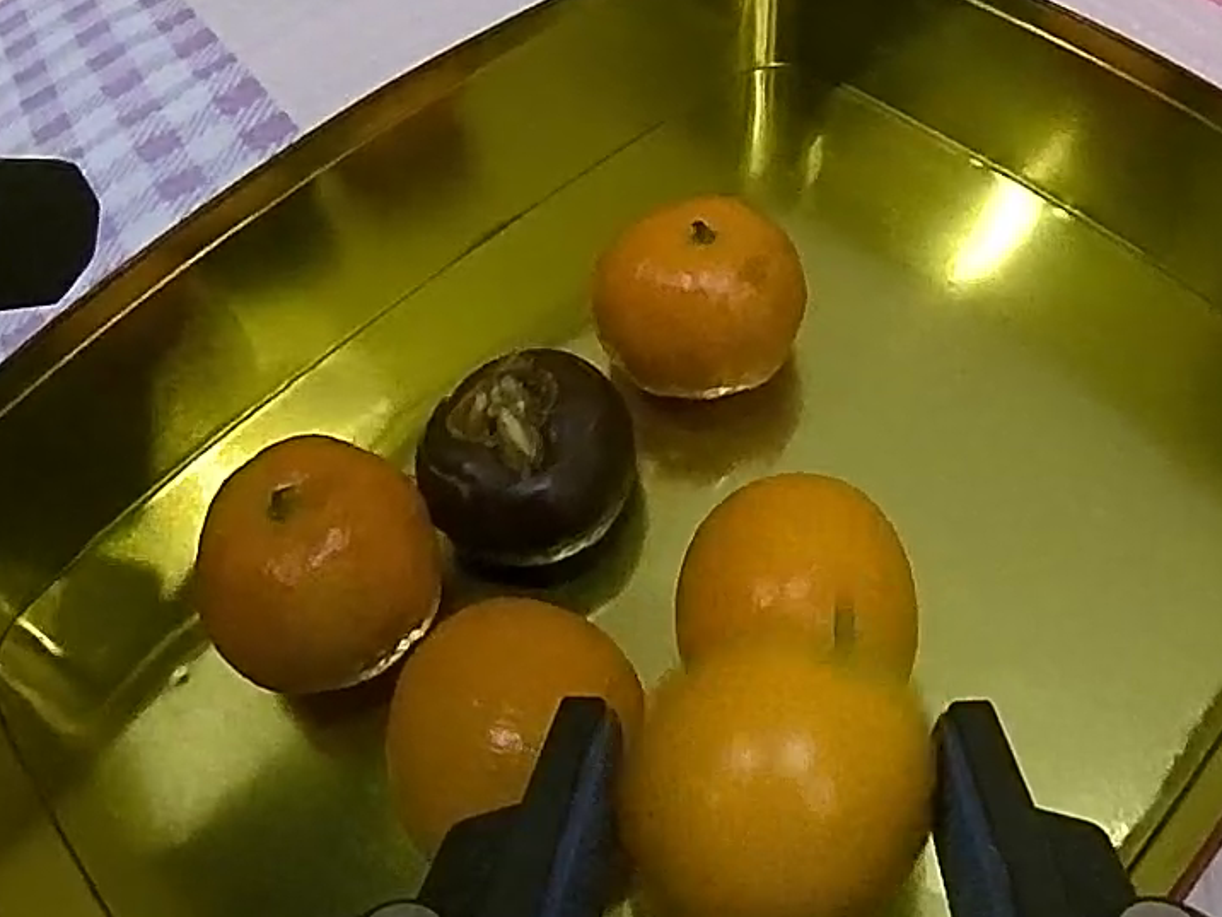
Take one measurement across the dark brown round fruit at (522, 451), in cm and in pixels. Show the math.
Actual size: about 3.6 cm
Edges: (463, 382), (598, 539)
Apparent size = sqrt((598 - 463)^2 + (539 - 382)^2) = 207 px
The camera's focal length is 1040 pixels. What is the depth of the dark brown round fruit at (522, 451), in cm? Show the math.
Distance from the camera = focal length * actual size / apparent size = 1040 * 3.6 / 207 = 18.1 cm
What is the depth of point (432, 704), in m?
0.14
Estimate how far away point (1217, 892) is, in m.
0.15
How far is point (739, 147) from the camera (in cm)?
24.6
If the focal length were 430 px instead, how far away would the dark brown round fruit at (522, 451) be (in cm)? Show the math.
Distance from the camera = focal length * actual size / apparent size = 430 * 3.6 / 207 = 7.5 cm
